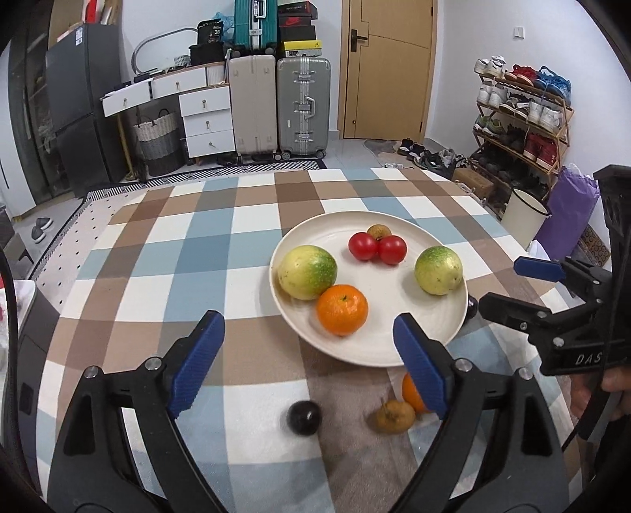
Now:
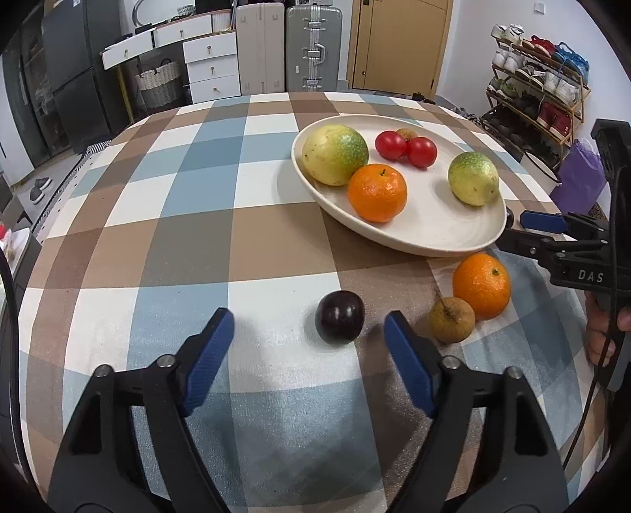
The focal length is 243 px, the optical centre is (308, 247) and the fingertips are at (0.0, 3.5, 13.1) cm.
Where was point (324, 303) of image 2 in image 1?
[291, 410]
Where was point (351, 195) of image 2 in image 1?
[319, 314]
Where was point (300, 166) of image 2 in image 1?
[276, 285]
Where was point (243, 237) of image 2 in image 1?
[233, 348]
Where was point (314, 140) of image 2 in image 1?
[287, 267]
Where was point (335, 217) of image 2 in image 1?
[303, 337]
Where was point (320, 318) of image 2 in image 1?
[288, 420]
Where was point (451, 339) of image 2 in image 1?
[392, 433]
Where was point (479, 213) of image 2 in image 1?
[444, 301]
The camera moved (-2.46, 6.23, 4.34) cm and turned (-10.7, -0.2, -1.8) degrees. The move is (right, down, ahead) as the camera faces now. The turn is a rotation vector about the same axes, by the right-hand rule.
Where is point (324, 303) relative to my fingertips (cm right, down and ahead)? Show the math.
Same point in image 1: (291, 410)
Lens distortion: too large to triangulate
Depth by eye: about 13.2 cm
Right of the camera = (x - centre x) * depth / focal length = (324 - 308) * 13.2 / 243 = 0.9 cm
Down from the camera = (y - centre y) * depth / focal length = (303 - 247) * 13.2 / 243 = 3.0 cm
Offset = (right, down, depth) - fingertips = (0.9, 3.0, 13.2) - (0.0, 3.5, 13.1) = (0.9, -0.5, 0.1) cm
If I closed now, would that point be between the fingertips? yes
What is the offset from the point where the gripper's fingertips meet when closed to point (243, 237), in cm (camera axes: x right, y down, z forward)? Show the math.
Same point in image 1: (233, 348)
Lens distortion: too large to triangulate
Depth by eye: about 18.7 cm
Right of the camera = (x - centre x) * depth / focal length = (243 - 308) * 18.7 / 243 = -5.0 cm
Down from the camera = (y - centre y) * depth / focal length = (237 - 247) * 18.7 / 243 = -0.8 cm
Offset = (right, down, depth) - fingertips = (-5.0, -0.8, 18.7) - (0.0, 3.5, 13.1) = (-5.0, -4.3, 5.6) cm
If I closed now, would that point be between the fingertips? no
